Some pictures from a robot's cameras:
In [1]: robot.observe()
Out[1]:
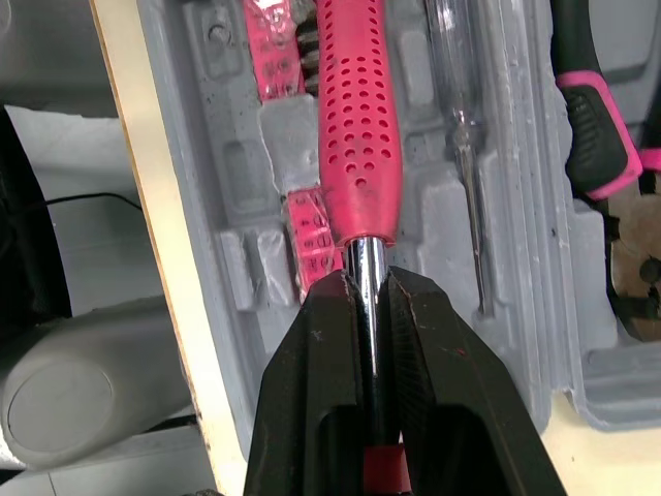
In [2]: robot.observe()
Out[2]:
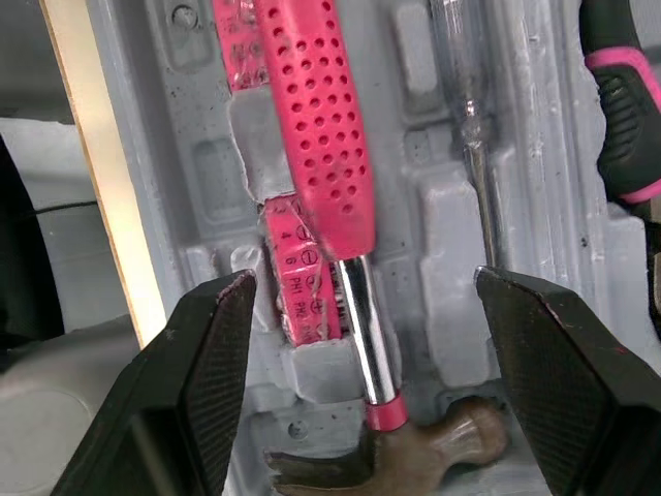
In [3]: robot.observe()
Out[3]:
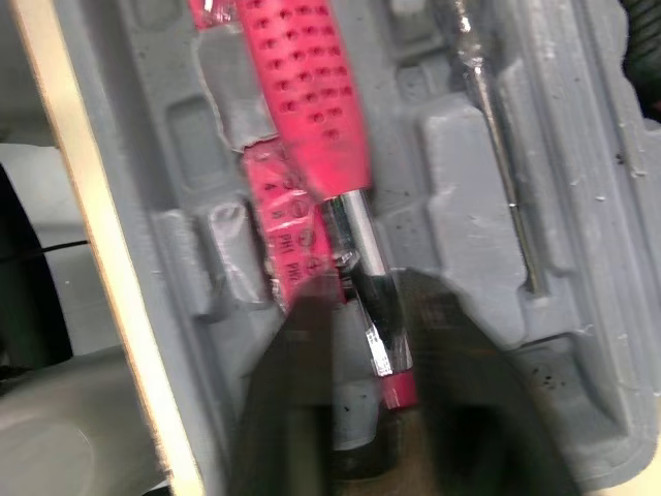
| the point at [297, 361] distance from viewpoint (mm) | 70 |
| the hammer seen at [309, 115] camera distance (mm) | 94 |
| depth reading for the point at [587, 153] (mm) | 100 |
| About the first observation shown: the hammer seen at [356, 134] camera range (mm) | 102 |
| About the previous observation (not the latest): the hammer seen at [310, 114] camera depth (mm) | 106 |
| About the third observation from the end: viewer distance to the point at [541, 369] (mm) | 148 |
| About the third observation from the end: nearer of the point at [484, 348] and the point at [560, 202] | point at [484, 348] |
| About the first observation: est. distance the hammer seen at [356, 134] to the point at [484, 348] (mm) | 61 |
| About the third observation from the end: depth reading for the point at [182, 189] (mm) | 146 |
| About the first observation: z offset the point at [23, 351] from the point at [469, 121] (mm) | 102 |
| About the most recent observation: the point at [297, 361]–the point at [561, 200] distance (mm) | 78 |
